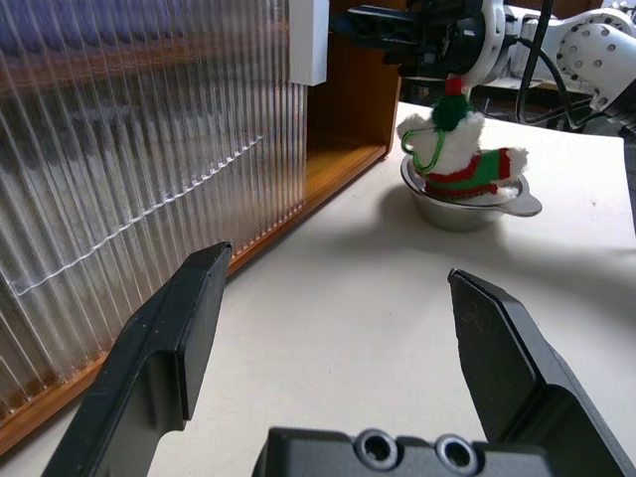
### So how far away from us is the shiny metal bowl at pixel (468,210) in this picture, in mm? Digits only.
348

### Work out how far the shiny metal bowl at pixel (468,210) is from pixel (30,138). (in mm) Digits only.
316

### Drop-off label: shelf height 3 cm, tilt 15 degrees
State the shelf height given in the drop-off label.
3 cm

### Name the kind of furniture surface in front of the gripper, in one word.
Table

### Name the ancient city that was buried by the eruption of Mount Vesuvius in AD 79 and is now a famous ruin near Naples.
Pompeii

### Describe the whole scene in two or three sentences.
A gripper's two dark jaws reach over a white surface, with a wooden cabinet with a clear ribbed panel on the left. Farther back, a white plush toy in red and green knitwear sits in a metal bowl. A white and black robot arm is above and behind the toy.

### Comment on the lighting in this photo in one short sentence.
The scene is moderately lit, with soft shadows on the white surface.

